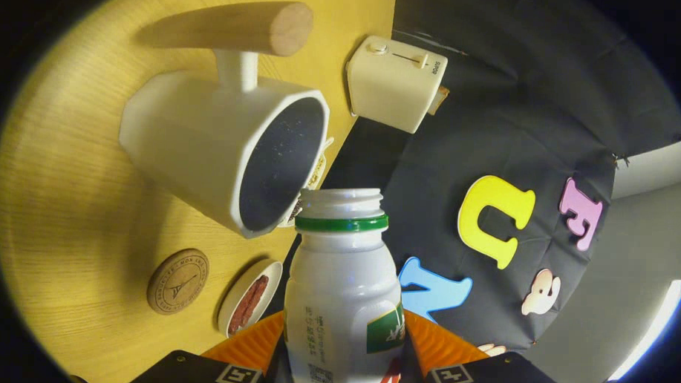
Please tell me the depth of the point at (288, 208) as seen from the camera. In mm, please. Reply in plain English. Relative to the camera, the point at (288, 208) sits at a depth of 134 mm.
Please tell me the depth of the white cup at (224, 150) as seen from the camera. In mm, please. Reply in plain English. Relative to the camera, the white cup at (224, 150) sits at a depth of 74 mm.
Please tell me the depth of the cream box-shaped appliance at (396, 81) as seen from the camera. In mm, please. Reply in plain English. Relative to the camera, the cream box-shaped appliance at (396, 81) sits at a depth of 350 mm.
Please tell me the depth of the point at (477, 338) as seen from the camera. In mm, please. Reply in plain English. Relative to the camera, the point at (477, 338) sits at a depth of 669 mm.
Please tell me the depth of the point at (195, 211) as seen from the camera. In mm, please. Reply in plain English. Relative to the camera, the point at (195, 211) sits at a depth of 192 mm.
Please tell me the depth of the point at (282, 63) as seen from the camera. In mm, please. Reply in plain English. Relative to the camera, the point at (282, 63) sits at a depth of 212 mm.
Work out whether the point at (520, 253) or the point at (169, 315) is the more distant one. Reply in plain English. In this photo, of the point at (520, 253) and the point at (169, 315), the more distant one is the point at (520, 253).
